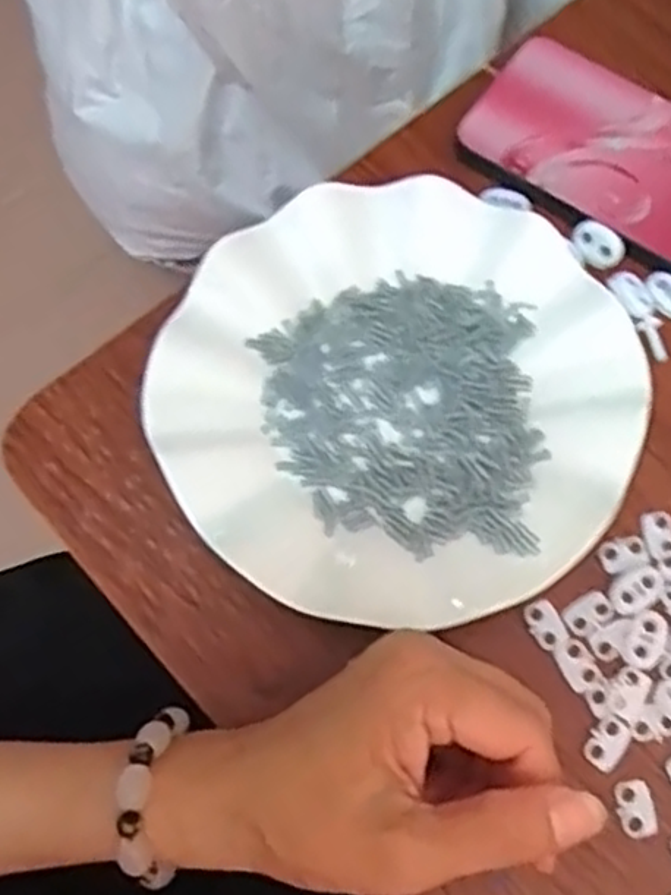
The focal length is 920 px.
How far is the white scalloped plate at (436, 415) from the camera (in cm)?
36.4
